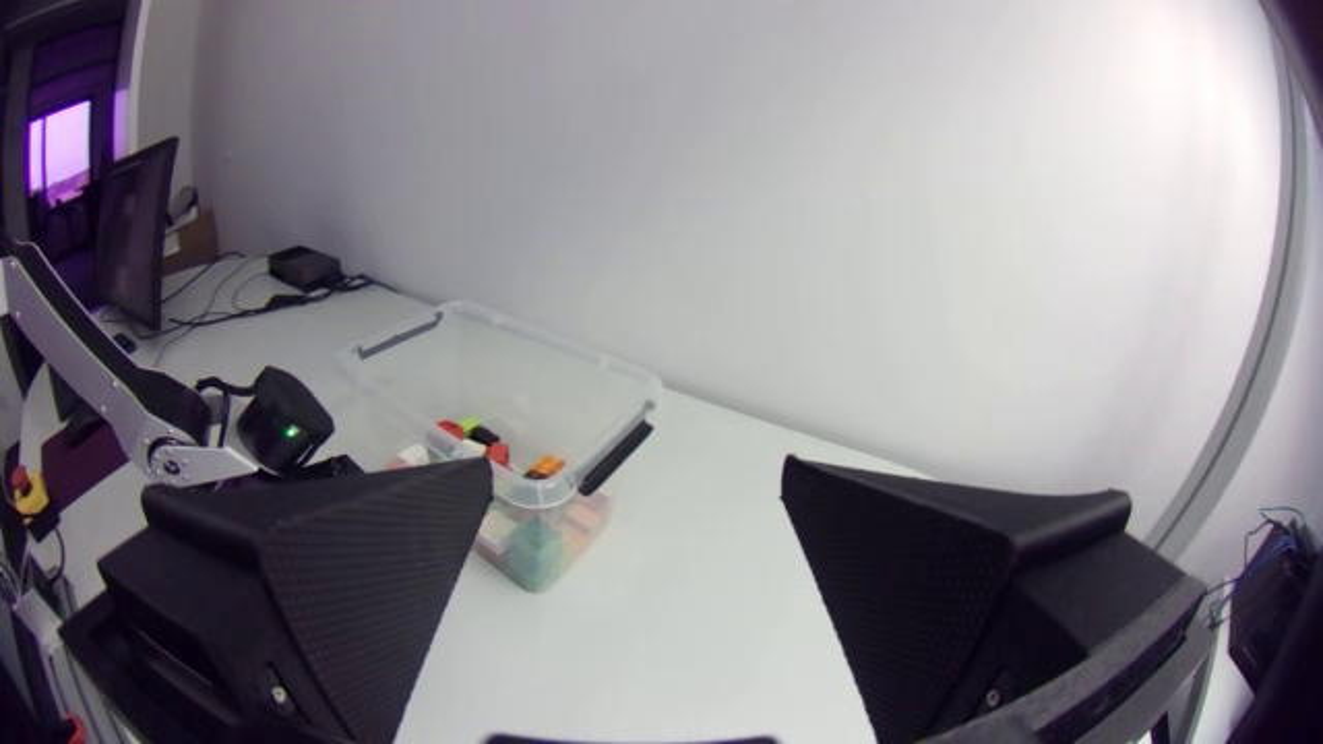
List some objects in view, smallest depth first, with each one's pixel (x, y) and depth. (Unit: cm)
green block: [534, 556], 35.5 cm
clear plastic storage box: [445, 381], 53.0 cm
black power adapter box: [306, 269], 88.6 cm

